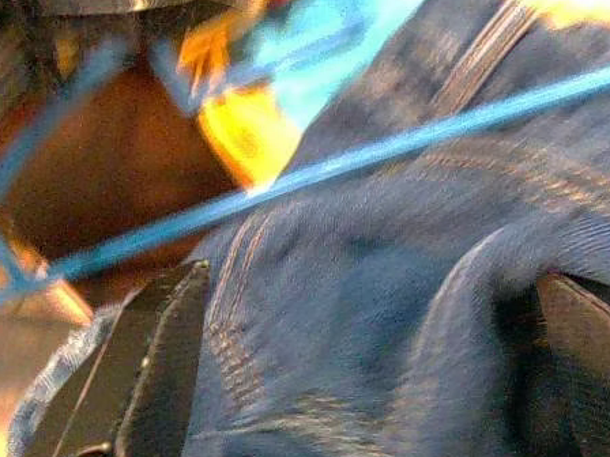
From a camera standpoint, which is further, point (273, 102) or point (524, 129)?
point (273, 102)

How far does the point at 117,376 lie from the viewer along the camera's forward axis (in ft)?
0.249

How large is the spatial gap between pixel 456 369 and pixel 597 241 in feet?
0.122

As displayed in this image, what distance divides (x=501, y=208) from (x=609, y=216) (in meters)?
0.028

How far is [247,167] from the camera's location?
0.240m

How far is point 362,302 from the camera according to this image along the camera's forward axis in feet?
0.439

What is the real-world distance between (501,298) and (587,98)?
0.074 meters

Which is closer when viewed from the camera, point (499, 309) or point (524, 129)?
point (499, 309)

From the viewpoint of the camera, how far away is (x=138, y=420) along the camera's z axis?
73 millimetres

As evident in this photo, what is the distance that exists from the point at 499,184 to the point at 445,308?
0.048m

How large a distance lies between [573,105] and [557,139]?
1.2cm

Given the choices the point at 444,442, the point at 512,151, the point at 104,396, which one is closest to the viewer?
the point at 104,396

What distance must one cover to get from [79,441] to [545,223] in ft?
0.291

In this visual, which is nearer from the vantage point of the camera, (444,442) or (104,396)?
(104,396)

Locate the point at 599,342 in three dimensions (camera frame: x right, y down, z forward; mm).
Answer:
(46, 18, 84)

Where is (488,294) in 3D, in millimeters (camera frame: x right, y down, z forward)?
(35, 13, 105)

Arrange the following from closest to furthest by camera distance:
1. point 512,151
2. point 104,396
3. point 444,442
1. point 104,396
2. point 444,442
3. point 512,151

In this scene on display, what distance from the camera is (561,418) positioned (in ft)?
0.330

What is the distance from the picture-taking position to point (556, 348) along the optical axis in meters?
0.096

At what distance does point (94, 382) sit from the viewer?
7.6 cm

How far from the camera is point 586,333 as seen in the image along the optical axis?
8.8 cm

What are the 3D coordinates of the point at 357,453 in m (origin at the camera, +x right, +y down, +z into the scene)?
(0.010, 0.044, 0.110)

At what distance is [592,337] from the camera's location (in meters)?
0.087
